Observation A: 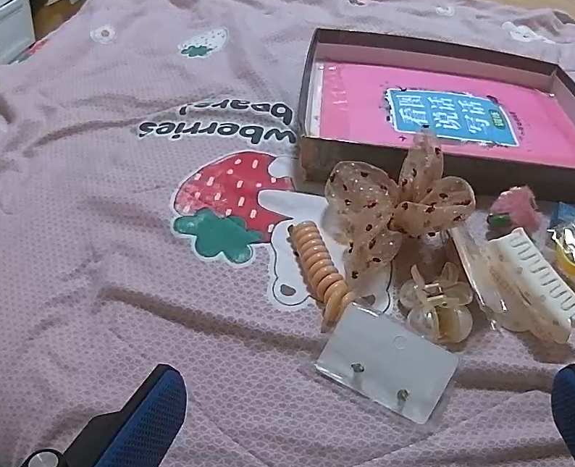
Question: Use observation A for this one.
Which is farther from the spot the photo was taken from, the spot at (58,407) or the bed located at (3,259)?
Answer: The bed located at (3,259)

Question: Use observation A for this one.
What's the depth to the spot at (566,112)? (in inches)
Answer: About 17 inches

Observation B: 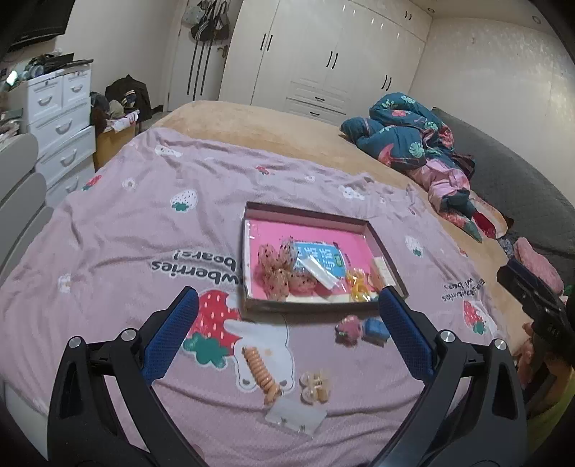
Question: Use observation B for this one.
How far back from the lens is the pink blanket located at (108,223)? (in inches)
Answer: About 12 inches

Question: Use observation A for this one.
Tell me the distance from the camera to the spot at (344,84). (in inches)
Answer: About 17 inches

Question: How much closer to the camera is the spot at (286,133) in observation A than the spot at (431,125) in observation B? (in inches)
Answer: 27 inches

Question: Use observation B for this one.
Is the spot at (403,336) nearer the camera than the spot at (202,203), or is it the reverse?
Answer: The spot at (403,336)

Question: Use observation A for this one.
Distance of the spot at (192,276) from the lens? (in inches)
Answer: About 10 inches

